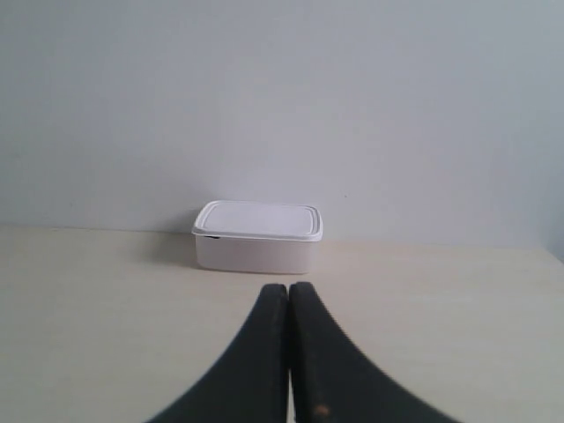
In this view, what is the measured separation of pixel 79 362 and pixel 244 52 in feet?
1.49

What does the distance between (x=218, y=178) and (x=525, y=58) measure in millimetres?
495

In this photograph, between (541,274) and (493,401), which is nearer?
(493,401)

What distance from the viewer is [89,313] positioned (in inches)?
20.54

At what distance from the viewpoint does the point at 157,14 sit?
24.65 inches

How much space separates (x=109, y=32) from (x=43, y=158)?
236 mm

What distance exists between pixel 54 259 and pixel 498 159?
0.70 metres

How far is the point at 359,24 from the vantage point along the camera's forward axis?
0.62 meters

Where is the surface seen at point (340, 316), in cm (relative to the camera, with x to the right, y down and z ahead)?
(7.3, 15.1, 53.6)

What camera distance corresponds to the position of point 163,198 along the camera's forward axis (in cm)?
73.4

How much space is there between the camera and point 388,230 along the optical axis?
746 mm

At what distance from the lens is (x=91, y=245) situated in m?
0.69

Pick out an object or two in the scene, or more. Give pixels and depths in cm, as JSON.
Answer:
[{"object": "white container", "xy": [258, 235], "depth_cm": 60.2}, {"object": "wall", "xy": [282, 105], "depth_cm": 67.0}]

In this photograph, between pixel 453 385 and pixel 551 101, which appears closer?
pixel 453 385

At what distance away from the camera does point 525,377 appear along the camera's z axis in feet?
1.49

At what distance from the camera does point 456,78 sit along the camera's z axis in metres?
0.65

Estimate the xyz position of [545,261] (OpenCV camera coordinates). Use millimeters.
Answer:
(435, 110, 721)

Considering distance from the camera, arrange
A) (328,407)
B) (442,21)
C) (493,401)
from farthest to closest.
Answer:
(442,21), (493,401), (328,407)
